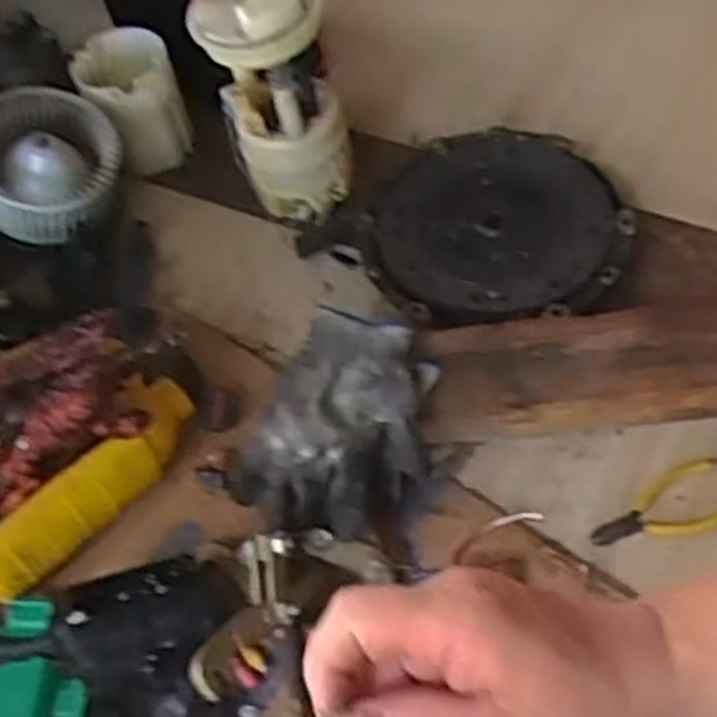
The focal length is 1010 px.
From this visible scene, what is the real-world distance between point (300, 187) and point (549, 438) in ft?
1.191

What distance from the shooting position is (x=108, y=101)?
1043mm

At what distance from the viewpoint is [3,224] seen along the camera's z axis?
0.988 m

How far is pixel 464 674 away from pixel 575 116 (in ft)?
2.566

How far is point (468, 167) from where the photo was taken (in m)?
0.987

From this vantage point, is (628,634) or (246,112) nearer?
(628,634)

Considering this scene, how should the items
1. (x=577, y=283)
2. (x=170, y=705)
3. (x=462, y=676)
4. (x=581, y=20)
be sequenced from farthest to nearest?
(x=581, y=20) → (x=577, y=283) → (x=170, y=705) → (x=462, y=676)

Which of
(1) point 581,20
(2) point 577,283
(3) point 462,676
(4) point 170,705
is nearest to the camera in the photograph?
(3) point 462,676

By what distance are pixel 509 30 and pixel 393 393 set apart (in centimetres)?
65.5

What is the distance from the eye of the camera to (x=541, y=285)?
917mm

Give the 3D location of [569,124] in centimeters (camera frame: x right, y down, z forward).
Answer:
(21.1, -23.4, 101.2)

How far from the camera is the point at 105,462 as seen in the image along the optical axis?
804 millimetres

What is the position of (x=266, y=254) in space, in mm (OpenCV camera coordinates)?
(-92, -104, 1007)

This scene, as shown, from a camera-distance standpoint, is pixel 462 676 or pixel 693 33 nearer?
pixel 462 676

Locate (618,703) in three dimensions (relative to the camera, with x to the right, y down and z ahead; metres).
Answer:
(0.085, 0.113, 0.330)

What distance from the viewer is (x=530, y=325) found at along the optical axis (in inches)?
34.03

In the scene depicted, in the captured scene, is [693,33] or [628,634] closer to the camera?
[628,634]

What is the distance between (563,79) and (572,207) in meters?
0.436

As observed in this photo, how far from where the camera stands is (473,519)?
816 mm

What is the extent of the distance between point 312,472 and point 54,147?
45.4 centimetres

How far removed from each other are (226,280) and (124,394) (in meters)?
0.197

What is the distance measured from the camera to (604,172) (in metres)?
1.009

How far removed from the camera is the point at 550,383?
826mm
